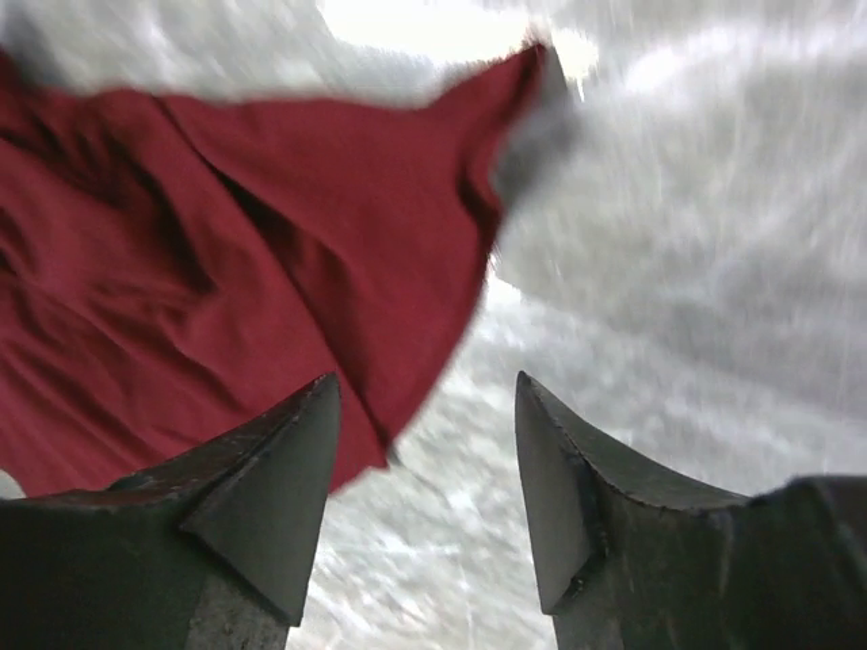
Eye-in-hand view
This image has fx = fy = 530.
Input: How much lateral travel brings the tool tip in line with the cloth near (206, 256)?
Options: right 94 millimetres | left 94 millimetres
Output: left 94 millimetres
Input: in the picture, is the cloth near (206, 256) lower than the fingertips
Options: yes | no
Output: no
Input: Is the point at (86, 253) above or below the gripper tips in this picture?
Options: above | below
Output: above
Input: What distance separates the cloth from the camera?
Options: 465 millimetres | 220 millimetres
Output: 220 millimetres
